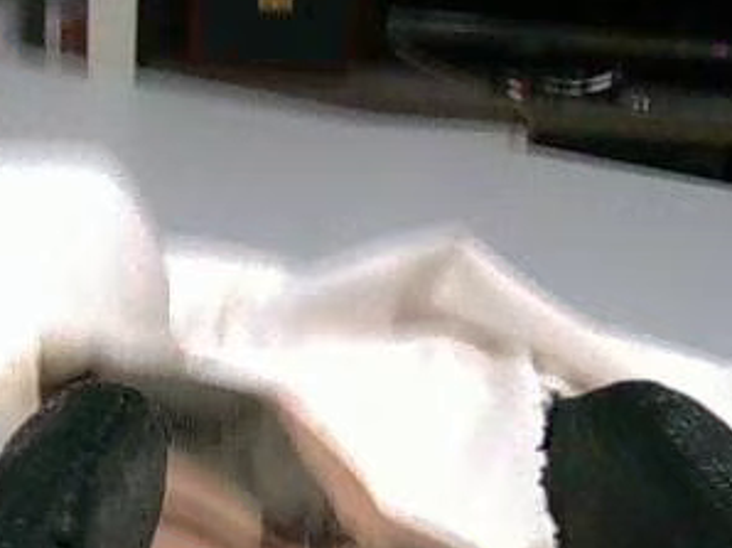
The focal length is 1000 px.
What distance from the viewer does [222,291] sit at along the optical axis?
37.9 centimetres

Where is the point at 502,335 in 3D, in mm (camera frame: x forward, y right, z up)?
(371, 50, -23)

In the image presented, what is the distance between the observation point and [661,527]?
3.10 inches

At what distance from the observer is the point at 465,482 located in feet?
0.942

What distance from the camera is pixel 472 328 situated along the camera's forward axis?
37.7 centimetres

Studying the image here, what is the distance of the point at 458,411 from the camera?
322 mm

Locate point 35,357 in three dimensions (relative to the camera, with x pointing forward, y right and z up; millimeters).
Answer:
(156, -54, -14)

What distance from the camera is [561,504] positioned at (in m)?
0.099

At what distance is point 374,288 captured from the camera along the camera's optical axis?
38.9cm

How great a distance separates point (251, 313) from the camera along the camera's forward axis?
0.365m

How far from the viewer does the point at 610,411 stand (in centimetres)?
9.5

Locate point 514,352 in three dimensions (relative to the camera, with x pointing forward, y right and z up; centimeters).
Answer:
(36.3, 5.3, -2.9)
